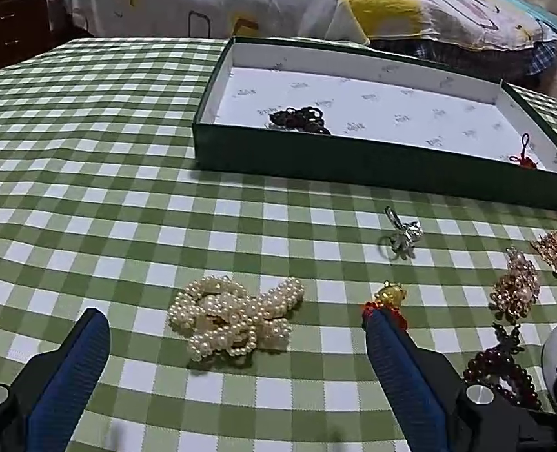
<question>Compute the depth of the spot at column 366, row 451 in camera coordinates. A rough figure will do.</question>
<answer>about 14 centimeters</answer>
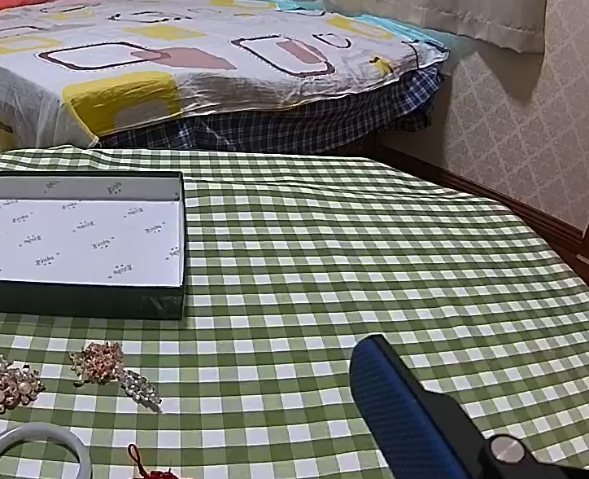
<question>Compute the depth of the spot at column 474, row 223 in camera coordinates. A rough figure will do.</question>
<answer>about 62 centimeters</answer>
